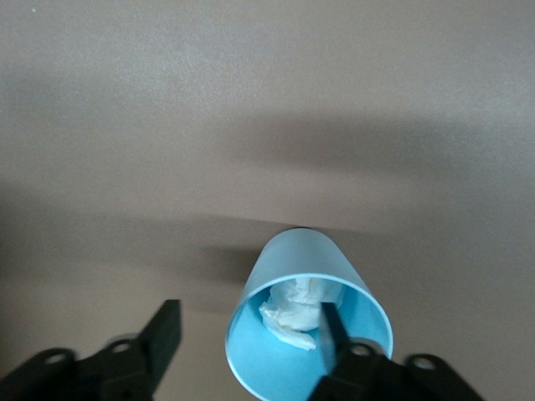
Question: Operator question: is the crumpled white wad seen at (292, 312) on the right of the gripper? True or false?
Answer: True.

Question: camera to the crumpled white wad seen at (292, 312) distance pls
Report lengths in inches.
Answer: 7.3 in.

